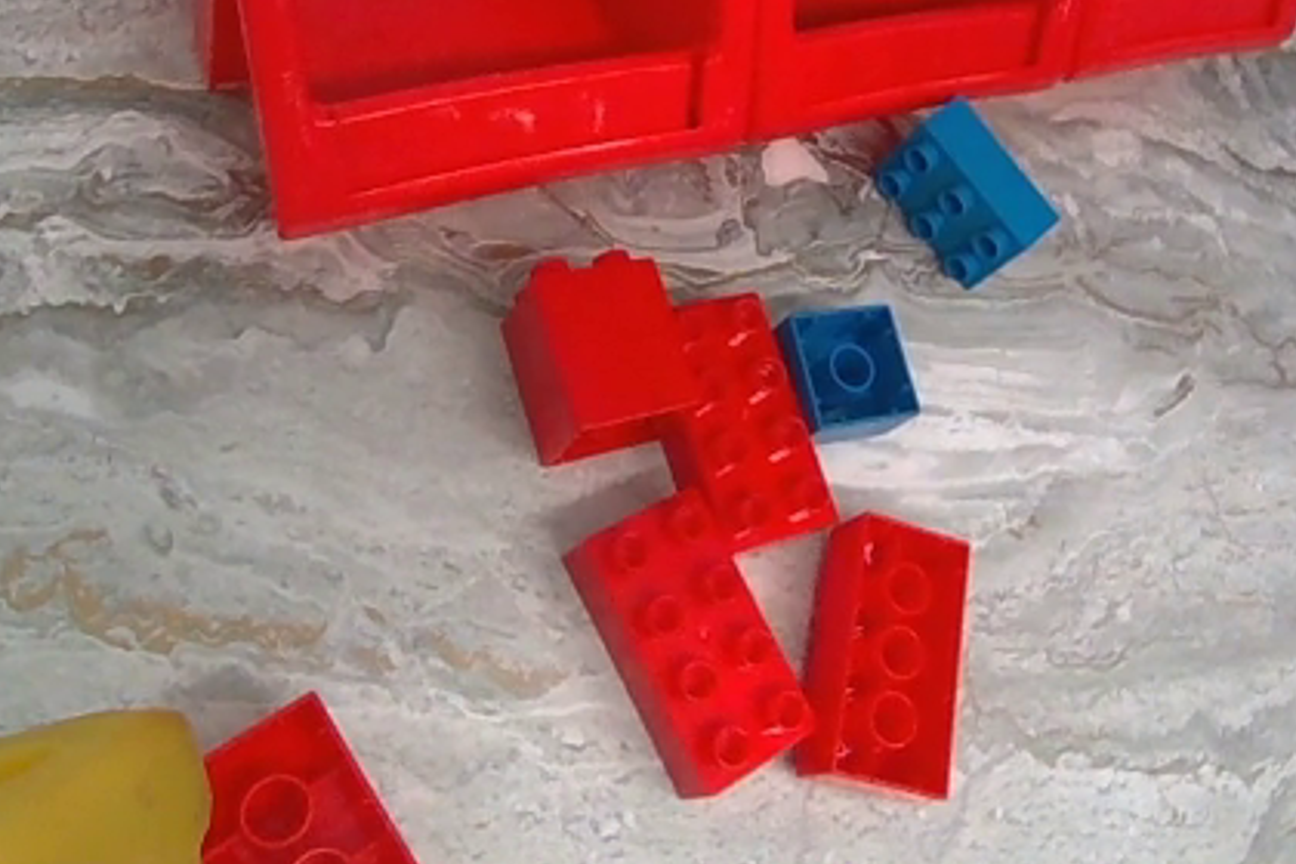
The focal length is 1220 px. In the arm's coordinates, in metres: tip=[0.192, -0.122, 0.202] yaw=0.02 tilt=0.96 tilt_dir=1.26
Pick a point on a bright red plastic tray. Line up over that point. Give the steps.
Bright red plastic tray: at (492, 140)
Where the gripper would land: (409, 843)
Offset right in the image ≈ -0.007 m (measured in the arm's xy plane; from this camera angle, the point appears right of the landing spot)
Offset up in the image ≈ 0.149 m
Image right, in the arm's axes = (cos(yaw), sin(yaw)) = (cos(0.02), sin(0.02)) = (1.000, 0.020)
Image up, in the arm's axes = (-sin(yaw), cos(yaw)) = (-0.020, 1.000)
Move = offset right × image right + offset up × image up = -0.007 × (1.000, 0.020) + 0.149 × (-0.020, 1.000) = (-0.010, 0.149) m
Target = tip + move = (0.192, -0.122) + (-0.010, 0.149) = (0.182, 0.027) m
Distance to move = √((-0.010)² + 0.149²) = 0.149 m
Lined up before the move (within 0.02 m)? 0.149 ≥ 0.02, so no
